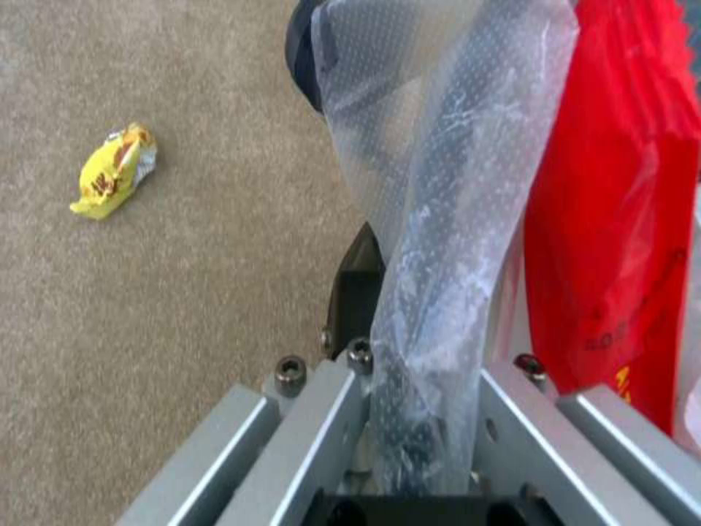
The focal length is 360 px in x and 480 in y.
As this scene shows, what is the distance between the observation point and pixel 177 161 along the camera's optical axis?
0.423 metres

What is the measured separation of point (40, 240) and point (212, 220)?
0.174 metres

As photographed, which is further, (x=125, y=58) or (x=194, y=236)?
(x=125, y=58)

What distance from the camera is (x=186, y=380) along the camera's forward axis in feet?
1.135

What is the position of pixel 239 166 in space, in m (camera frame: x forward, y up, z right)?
(0.432, 0.091, -0.134)

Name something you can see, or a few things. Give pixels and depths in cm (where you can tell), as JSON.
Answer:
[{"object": "yellow crumpled wrapper", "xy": [109, 174], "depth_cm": 38.5}, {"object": "red wrapper", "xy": [613, 220]}]

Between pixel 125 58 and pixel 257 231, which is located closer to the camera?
pixel 257 231

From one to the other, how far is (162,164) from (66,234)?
11.3 centimetres

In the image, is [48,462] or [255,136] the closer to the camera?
[48,462]

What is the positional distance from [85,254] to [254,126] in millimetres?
217

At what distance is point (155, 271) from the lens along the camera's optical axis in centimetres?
37.6

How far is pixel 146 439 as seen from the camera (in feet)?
1.065

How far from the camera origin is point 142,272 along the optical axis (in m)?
0.374

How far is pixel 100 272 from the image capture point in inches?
14.51

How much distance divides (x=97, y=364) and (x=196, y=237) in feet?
0.433

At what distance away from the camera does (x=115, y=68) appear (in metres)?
0.455

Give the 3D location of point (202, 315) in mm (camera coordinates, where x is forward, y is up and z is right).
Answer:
(368, -39, -152)

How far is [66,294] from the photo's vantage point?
35.7 cm
